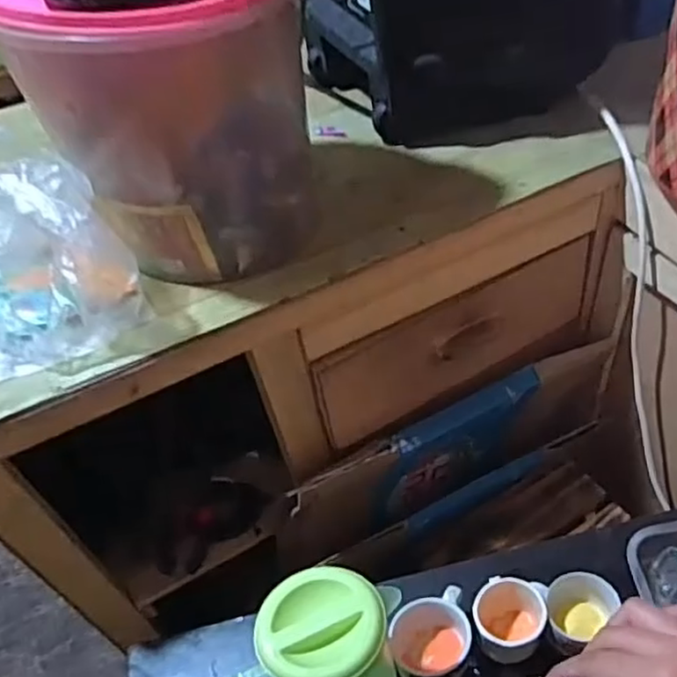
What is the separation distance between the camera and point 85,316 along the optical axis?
663mm

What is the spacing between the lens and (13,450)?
0.660 m

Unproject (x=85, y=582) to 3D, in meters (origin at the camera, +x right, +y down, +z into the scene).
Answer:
(-0.277, 0.278, 0.783)

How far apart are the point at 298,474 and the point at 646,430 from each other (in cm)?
51.0

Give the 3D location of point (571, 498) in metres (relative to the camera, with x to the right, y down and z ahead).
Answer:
(0.349, 0.237, 0.945)

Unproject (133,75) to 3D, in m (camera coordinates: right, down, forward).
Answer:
(-0.150, -0.195, 0.635)

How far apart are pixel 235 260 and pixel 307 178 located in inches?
4.32

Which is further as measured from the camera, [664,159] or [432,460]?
[432,460]

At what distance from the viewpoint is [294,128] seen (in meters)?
0.718

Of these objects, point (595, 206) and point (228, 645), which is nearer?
point (228, 645)

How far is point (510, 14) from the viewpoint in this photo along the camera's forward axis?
2.605 feet

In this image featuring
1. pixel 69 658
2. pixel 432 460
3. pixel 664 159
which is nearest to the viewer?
pixel 664 159

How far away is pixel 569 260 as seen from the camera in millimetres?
902

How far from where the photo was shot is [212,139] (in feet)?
2.237

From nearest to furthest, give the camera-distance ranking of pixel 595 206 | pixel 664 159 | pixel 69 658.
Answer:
1. pixel 664 159
2. pixel 595 206
3. pixel 69 658

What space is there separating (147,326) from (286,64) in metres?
0.268

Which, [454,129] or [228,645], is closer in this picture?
[228,645]

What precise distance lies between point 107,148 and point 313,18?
0.415m

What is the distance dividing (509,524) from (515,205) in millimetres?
448

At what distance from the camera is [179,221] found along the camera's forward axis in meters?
0.696

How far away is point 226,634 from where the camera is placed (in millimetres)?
770

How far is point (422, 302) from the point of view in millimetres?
804

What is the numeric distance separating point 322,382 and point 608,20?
53.6 centimetres
